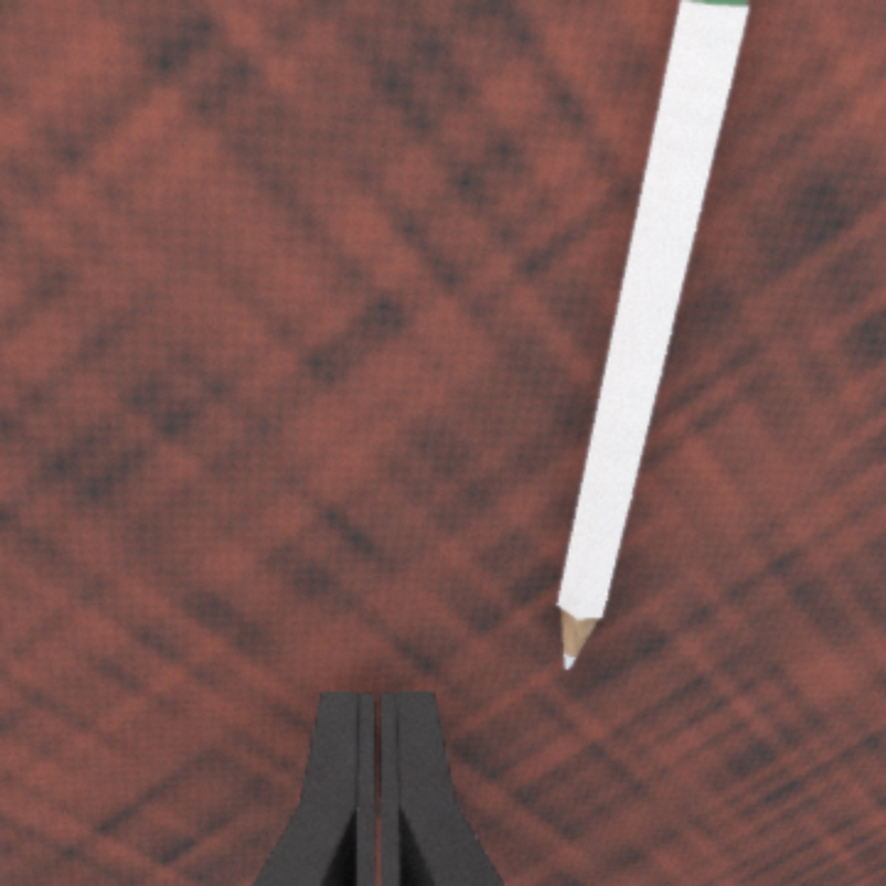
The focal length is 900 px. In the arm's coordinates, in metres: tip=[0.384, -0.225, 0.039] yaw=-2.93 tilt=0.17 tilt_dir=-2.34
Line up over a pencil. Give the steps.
Pencil: pixel (648, 299)
Where the gripper would land: (373, 710)
Offset right in the image ~ 0.030 m
Offset up in the image ~ 0.069 m
Image right, in the arm's axes = (cos(yaw), sin(yaw)) = (cos(-2.93), sin(-2.93)) = (-0.978, -0.210)
Image up, in the arm's axes = (-sin(yaw), cos(yaw)) = (0.210, -0.978)
Move = offset right * image right + offset up * image up = 0.030 * (-0.978, -0.210) + 0.069 * (0.210, -0.978) = (-0.015, -0.074) m
New position = tip + move = (0.384, -0.225) + (-0.015, -0.074) = (0.369, -0.299) m
Distance to move = sqrt((-0.015)**2 + (-0.074)**2) = 0.076 m
Lined up before the move (within 0.02 m)? 0.076 >= 0.02, so no
